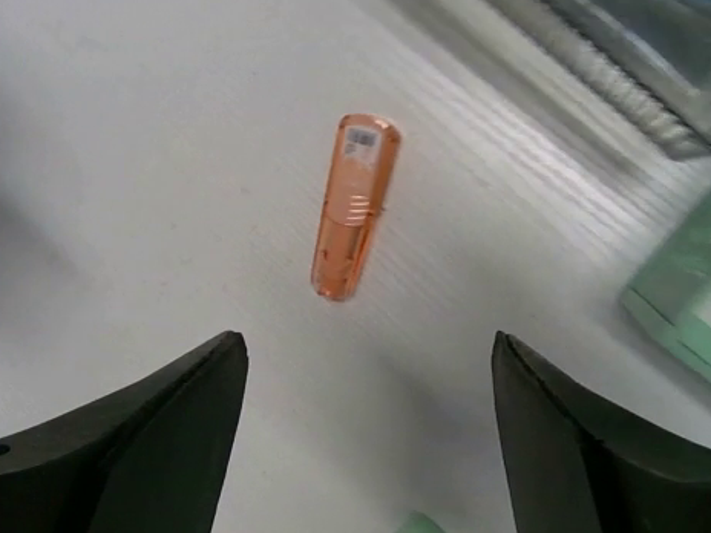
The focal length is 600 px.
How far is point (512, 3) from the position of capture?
0.653 feet

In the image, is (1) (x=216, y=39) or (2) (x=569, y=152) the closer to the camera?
(2) (x=569, y=152)

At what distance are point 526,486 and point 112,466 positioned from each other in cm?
7.5

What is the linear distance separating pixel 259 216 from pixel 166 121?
0.070 meters

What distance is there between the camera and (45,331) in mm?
346

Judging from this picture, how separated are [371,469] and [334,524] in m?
0.037

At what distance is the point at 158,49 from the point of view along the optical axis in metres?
0.309

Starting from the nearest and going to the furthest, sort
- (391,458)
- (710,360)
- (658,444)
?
1. (658,444)
2. (710,360)
3. (391,458)

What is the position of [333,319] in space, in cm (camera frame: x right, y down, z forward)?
(-1.0, 2.6, 29.3)

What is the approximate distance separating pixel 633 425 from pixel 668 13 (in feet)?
0.570

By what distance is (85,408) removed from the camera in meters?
0.098

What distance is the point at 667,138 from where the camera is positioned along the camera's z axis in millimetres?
240

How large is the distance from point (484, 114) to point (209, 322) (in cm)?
17.1

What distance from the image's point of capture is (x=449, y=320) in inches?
10.86

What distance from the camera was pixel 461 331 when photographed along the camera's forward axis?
0.900ft

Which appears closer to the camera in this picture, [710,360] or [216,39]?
[710,360]

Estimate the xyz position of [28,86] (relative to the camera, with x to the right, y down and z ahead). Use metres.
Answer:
(-0.175, -0.097, 0.334)

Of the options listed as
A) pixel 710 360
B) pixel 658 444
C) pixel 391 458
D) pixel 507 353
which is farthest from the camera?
pixel 391 458

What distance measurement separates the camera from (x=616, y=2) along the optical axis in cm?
20.3

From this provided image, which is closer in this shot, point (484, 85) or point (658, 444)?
point (658, 444)

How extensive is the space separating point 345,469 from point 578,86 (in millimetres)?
209

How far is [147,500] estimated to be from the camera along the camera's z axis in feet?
0.302

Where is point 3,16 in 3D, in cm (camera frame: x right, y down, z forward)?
(-18.8, -13.4, 33.5)
